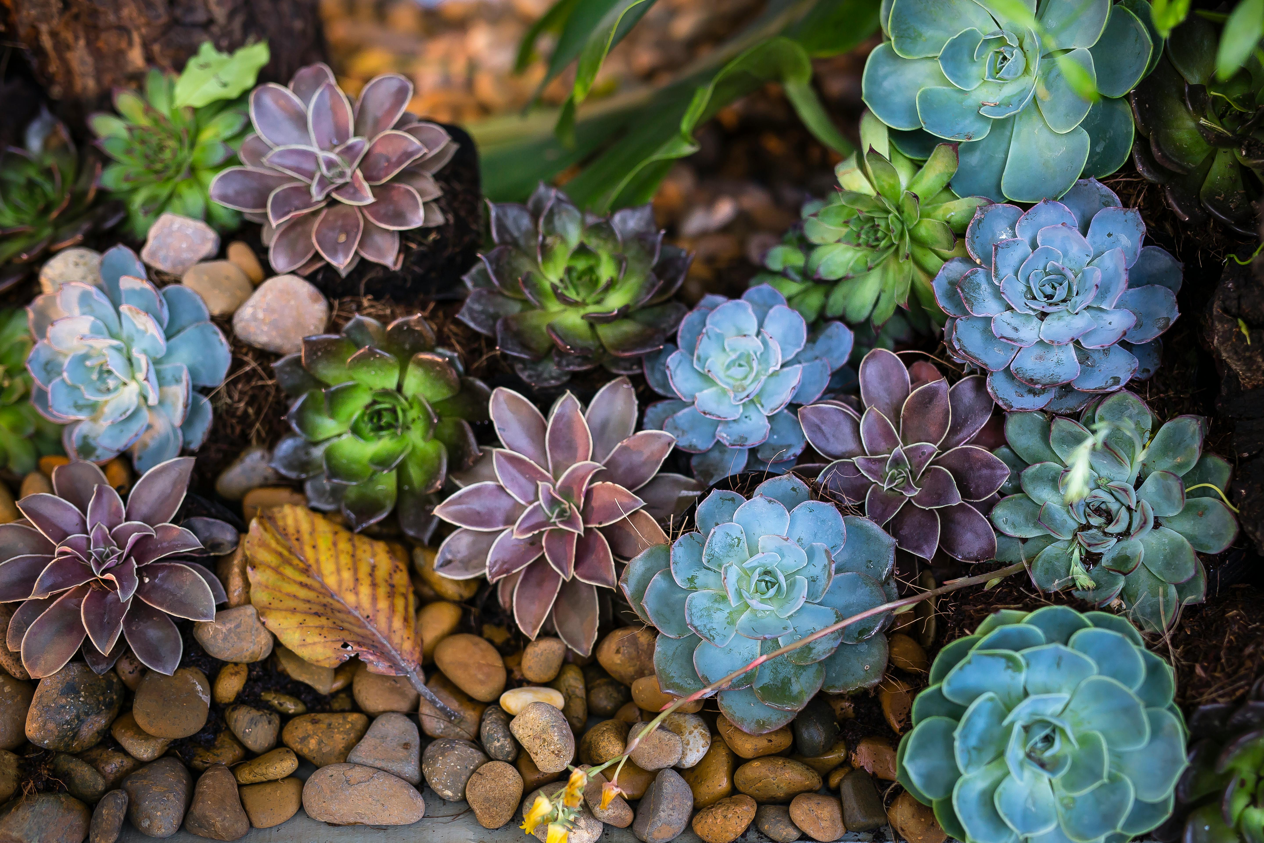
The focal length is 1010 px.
> How wide should I open the fingers to get around the echeveria rosette at pixel (766,602)?
4 inches
> In the real world, how long is the small rock at pixel (360,796)?
2 inches
> Please tell me how long the green leaf at pixel (219,75) is.
2 inches
> What's the range from the camera to the green leaf at pixel (219,75)?
20 inches
> how wide the dark maroon succulent at pixel (913,455) is?
3 inches
